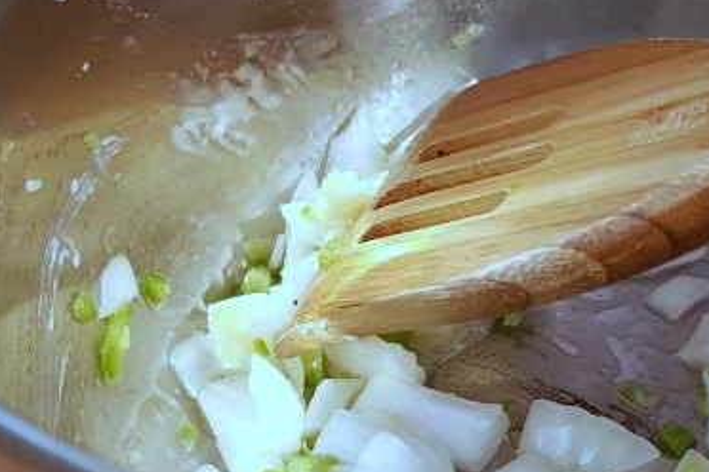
<question>What is the longest dimension of the diced onion piece at pixel <439, 417> in cm?</question>
<answer>2 cm</answer>
